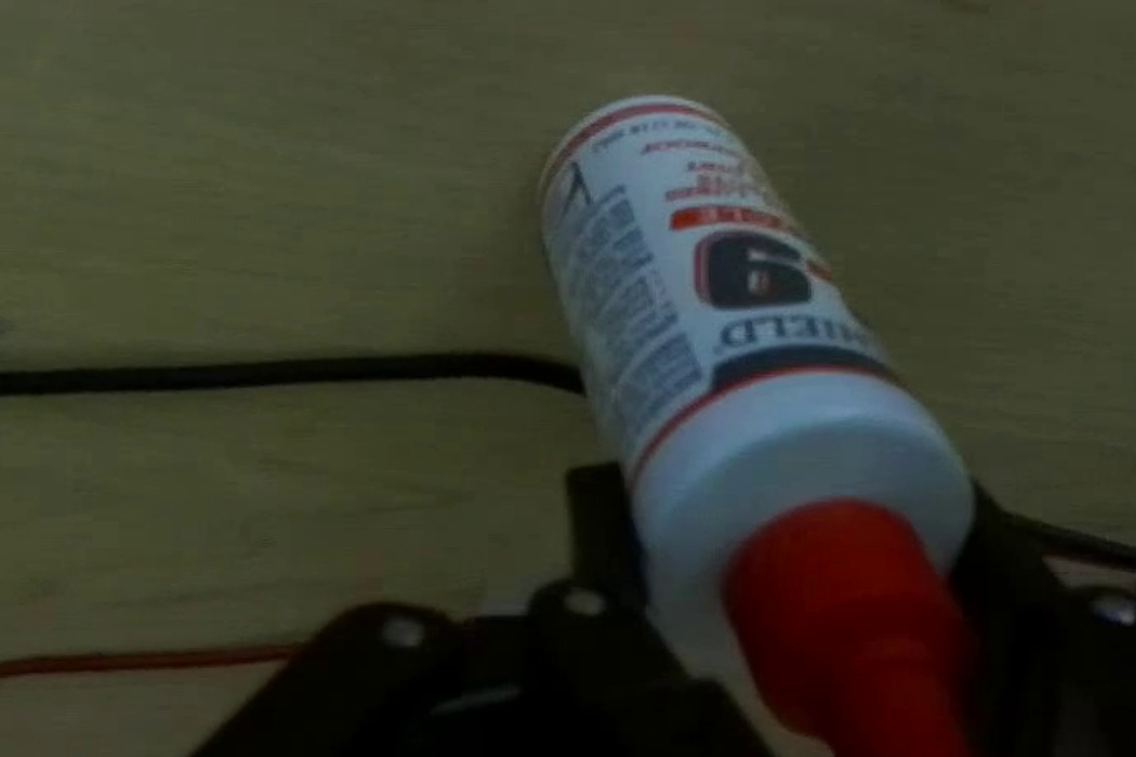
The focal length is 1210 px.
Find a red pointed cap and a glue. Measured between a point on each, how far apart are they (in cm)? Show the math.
Red pointed cap: pixel (858, 635), depth ≈ 13.4 cm
Glue: pixel (722, 277), depth ≈ 16.6 cm
Offset in the image plane ≈ 4.4 cm
Depth offset = 16.6 − 13.4 = 3.2 cm
Distance = √(offset in the image plane² + depth offset²) = √(4.4² + 3.2²) = 5.4 cm
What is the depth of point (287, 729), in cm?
10.2
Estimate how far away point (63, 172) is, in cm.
20.8
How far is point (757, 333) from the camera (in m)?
0.155
